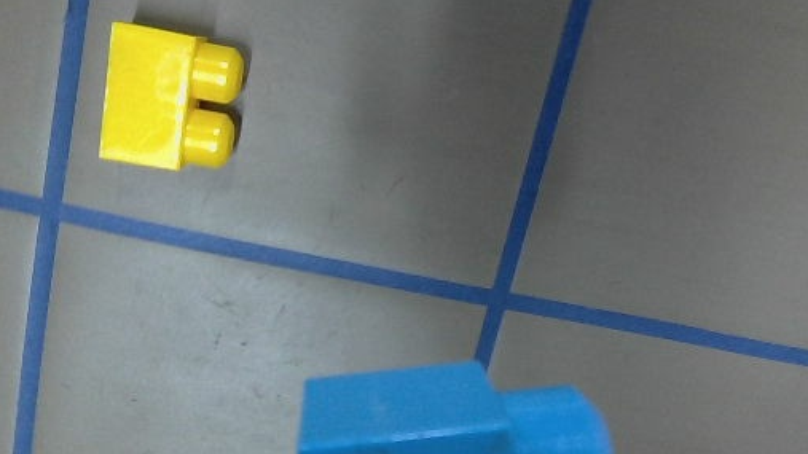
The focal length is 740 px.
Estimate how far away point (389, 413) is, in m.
0.13
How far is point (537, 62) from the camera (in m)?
0.38
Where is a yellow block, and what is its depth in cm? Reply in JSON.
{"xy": [161, 70], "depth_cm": 33.7}
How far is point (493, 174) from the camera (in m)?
0.39
